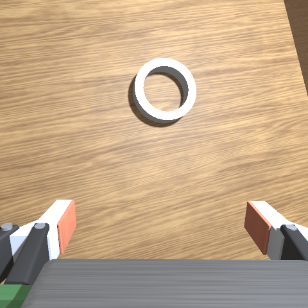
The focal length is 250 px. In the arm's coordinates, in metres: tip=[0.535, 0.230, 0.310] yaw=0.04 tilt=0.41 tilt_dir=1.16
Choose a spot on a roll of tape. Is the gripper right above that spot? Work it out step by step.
Roll of tape: at (176, 72)
Spot straight below the gripper: (121, 189)
Offset right in the image ~ 0.089 m
Offset up in the image ~ 0.195 m
Image right, in the arm's axes = (cos(yaw), sin(yaw)) = (cos(0.04), sin(0.04)) = (0.999, 0.040)
Image up, in the arm's axes = (-sin(yaw), cos(yaw)) = (-0.040, 0.999)
Move = offset right * image right + offset up * image up = 0.089 * (0.999, 0.040) + 0.195 * (-0.040, 0.999) = (0.081, 0.198) m
Target = tip + move = (0.535, 0.230) + (0.081, 0.198) = (0.616, 0.428) m
Distance to move = sqrt(0.081**2 + 0.198**2) = 0.214 m
Lined up (within 0.02 m)? 0.214 >= 0.02, so no
